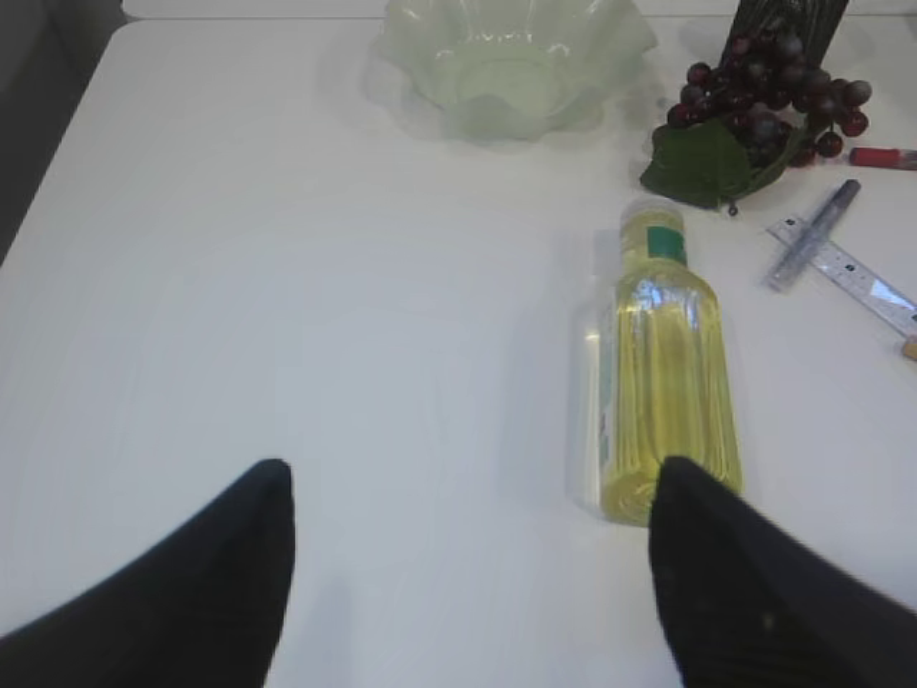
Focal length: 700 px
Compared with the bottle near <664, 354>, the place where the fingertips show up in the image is lower.
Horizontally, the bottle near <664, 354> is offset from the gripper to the right.
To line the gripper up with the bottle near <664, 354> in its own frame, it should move 10.2 centimeters right and 7.4 centimeters down.
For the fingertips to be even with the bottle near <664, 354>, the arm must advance 23.2 centimeters.
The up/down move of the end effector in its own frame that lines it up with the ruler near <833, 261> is 6.4 centimeters down.
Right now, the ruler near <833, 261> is 44.8 centimeters from the gripper tips.
